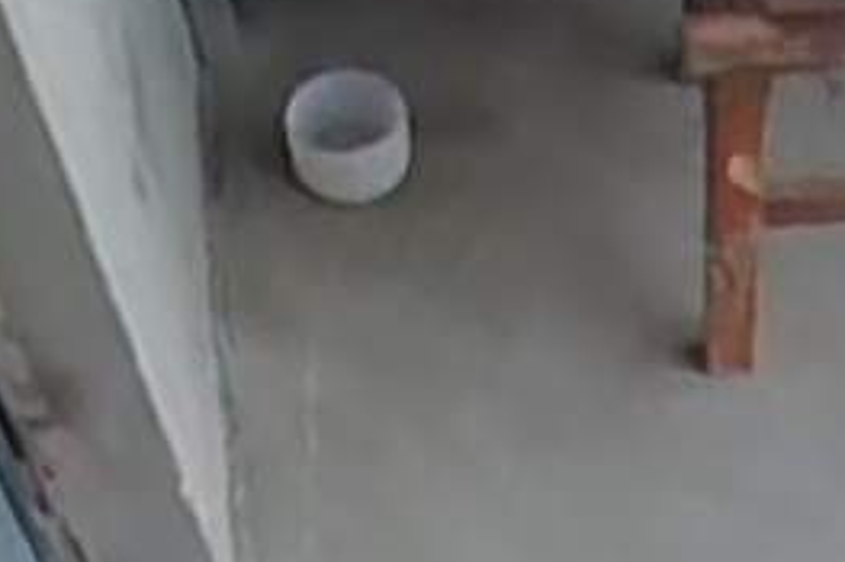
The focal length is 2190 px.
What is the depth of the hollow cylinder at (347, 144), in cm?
173.3
